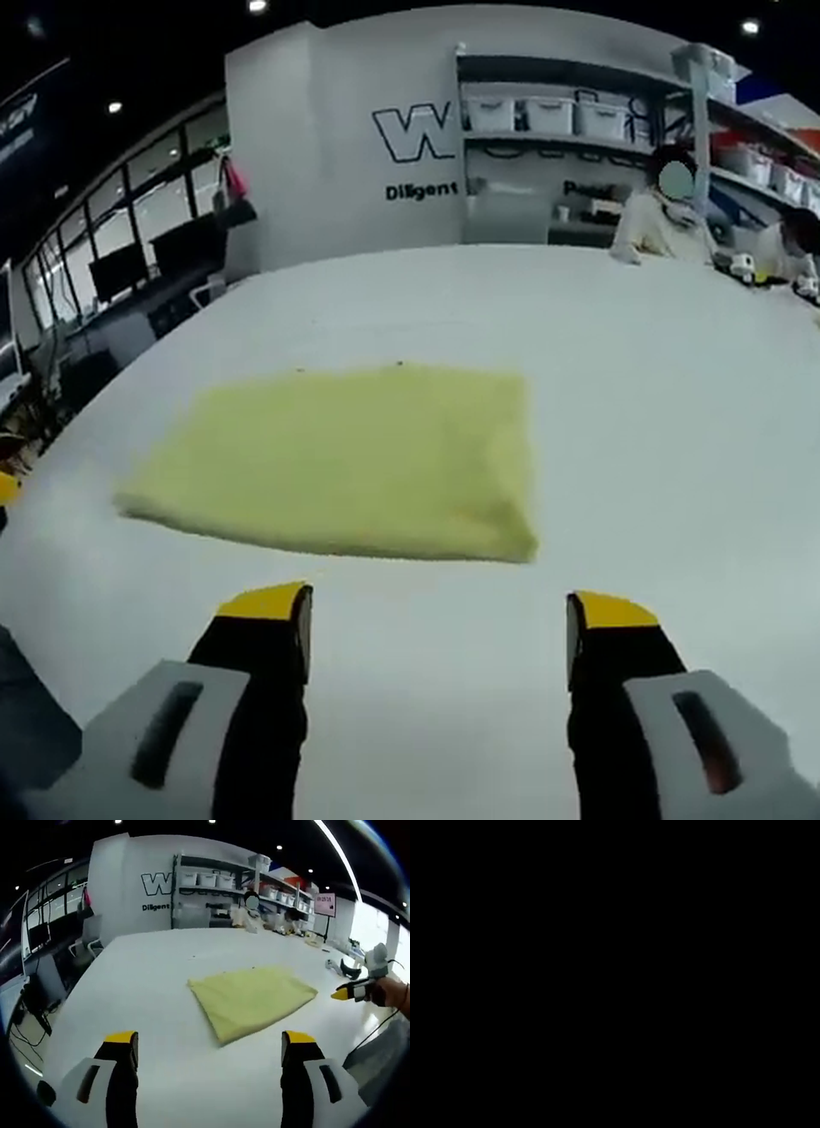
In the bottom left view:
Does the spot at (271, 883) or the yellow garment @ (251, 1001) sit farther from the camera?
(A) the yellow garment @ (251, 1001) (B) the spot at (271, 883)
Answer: B
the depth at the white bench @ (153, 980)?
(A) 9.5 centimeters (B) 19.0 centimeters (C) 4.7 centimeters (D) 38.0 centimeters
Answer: D
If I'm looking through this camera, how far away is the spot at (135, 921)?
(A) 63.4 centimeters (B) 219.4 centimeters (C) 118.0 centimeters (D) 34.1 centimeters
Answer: B
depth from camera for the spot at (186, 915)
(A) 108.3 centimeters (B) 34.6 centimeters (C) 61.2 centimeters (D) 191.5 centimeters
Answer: D
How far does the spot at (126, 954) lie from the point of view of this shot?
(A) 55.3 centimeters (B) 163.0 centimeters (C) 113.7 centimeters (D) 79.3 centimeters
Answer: A
